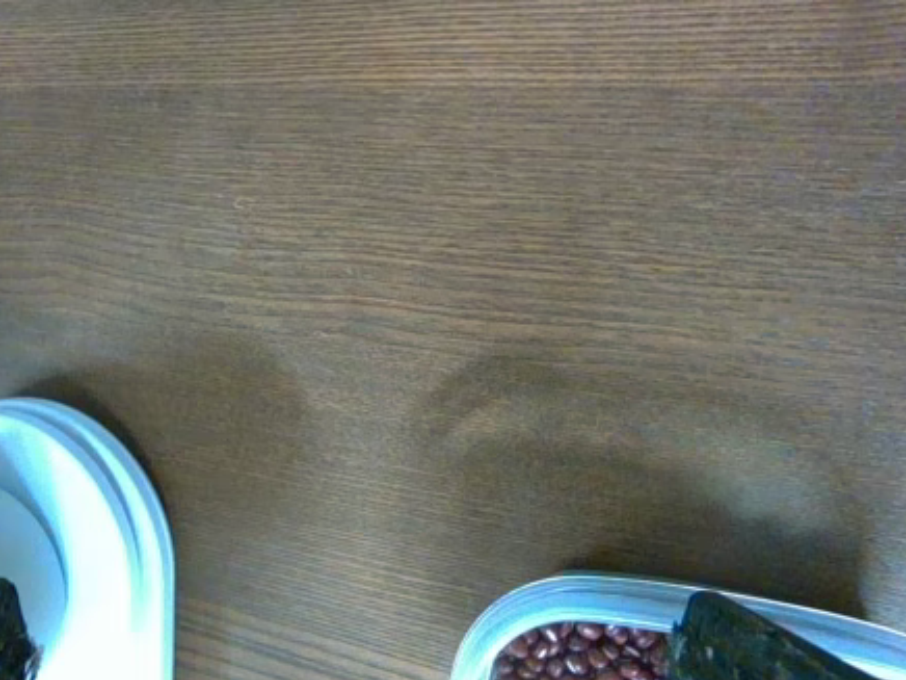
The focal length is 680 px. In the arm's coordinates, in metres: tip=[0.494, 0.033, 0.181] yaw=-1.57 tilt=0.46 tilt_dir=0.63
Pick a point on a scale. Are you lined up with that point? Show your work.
Scale: pixel (23, 443)
Where the gripper would land: (489, 430)
Error right in the image ≈ -0.198 m
Error up in the image ≈ -0.010 m
Image right, in the arm's axes = (cos(yaw), sin(yaw)) = (cos(-1.57), sin(-1.57)) = (0.001, -1.000)
Image up, in the arm's axes = (-sin(yaw), cos(yaw)) = (1.000, 0.001)
Move = error right · image right + error up · image up = -0.198 · (0.001, -1.000) + (-0.010) · (1.000, 0.001) = (-0.010, 0.198) m
New position = tip + move = (0.494, 0.033) + (-0.010, 0.198) = (0.484, 0.231) m
Length of the move = √((-0.010)² + 0.198²) = 0.198 m
Lined up (within 0.02 m)? 0.198 ≥ 0.02, so no
